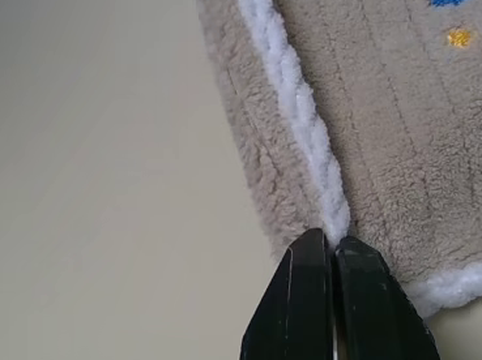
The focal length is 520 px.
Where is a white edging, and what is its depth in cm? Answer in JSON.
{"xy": [265, 26], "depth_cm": 15.4}
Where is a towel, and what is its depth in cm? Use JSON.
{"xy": [457, 76], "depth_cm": 14.3}
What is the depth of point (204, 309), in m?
0.158
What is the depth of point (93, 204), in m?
0.173
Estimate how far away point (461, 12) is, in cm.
14.7
